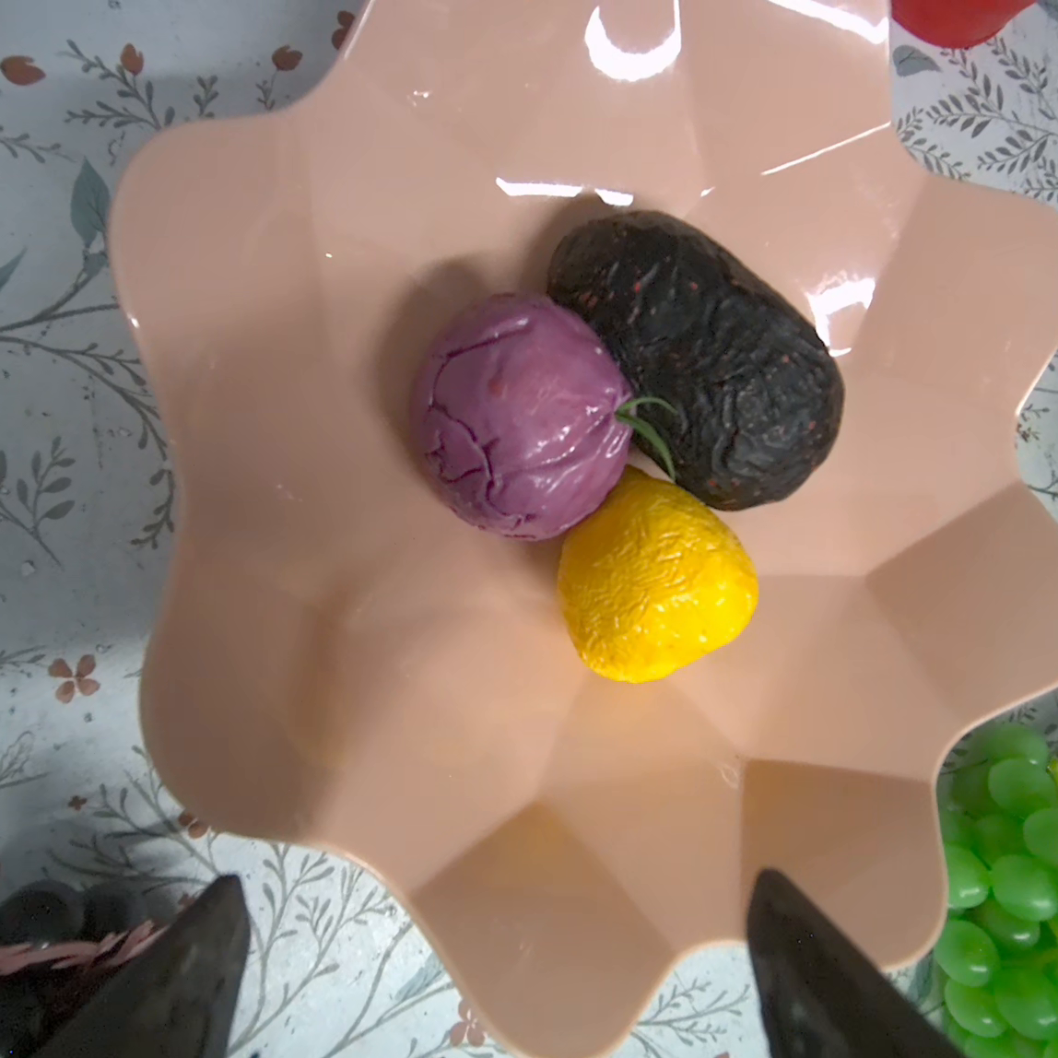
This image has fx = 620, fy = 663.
Query: Someone meant to say 'the right one' of the dark bumpy avocado and the purple fruit at [522, 389], as the camera sees them, but said 'the left one' by mistake. Which did they intend, the dark bumpy avocado or the purple fruit at [522, 389]? Format: JSON
Result: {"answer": "the dark bumpy avocado"}
Query: If the image is given a quarter turn counterclockwise, would the dark bumpy avocado end up above or below the purple fruit at [522, 389]? Format: JSON
Result: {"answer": "above"}
